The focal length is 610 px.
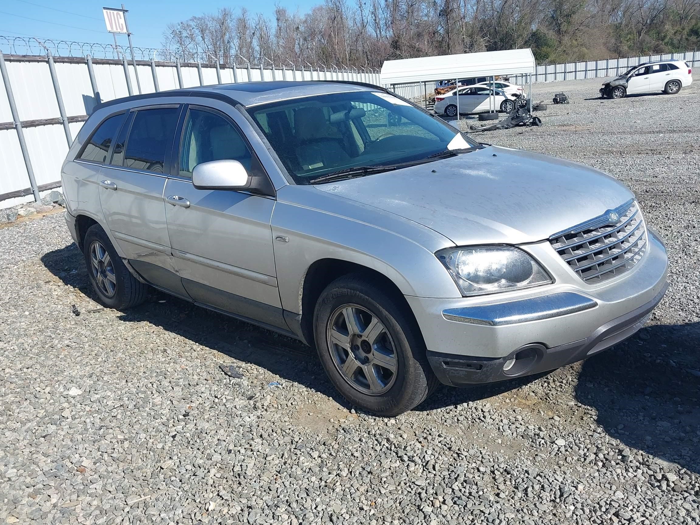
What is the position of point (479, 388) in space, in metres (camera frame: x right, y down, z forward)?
(0.81, 0.79, 3.77)

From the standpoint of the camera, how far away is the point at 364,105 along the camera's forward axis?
15.1ft

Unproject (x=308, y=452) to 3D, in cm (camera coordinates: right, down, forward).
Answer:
(-23, 103, 329)

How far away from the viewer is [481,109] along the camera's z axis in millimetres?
29013

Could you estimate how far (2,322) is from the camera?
18.5 ft

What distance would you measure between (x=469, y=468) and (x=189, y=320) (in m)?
3.16

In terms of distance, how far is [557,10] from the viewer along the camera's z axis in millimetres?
75675

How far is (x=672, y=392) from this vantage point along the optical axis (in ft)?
11.4

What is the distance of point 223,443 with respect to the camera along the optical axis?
136 inches

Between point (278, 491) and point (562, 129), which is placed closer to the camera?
point (278, 491)

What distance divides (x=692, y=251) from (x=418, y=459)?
14.0 ft

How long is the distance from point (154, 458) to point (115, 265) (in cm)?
253

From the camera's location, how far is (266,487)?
3.03 m

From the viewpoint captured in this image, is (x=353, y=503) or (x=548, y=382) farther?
(x=548, y=382)

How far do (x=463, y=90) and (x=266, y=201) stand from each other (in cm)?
2747

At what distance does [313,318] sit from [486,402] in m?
1.15

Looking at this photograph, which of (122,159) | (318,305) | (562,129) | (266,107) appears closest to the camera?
(318,305)

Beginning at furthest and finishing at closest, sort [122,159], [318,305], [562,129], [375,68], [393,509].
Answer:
[375,68]
[562,129]
[122,159]
[318,305]
[393,509]

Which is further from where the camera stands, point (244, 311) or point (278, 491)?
point (244, 311)

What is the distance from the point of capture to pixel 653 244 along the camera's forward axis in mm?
3826

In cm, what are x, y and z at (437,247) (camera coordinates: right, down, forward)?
(43, -7, 299)

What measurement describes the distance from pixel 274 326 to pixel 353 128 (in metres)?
1.51

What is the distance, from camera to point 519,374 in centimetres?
306
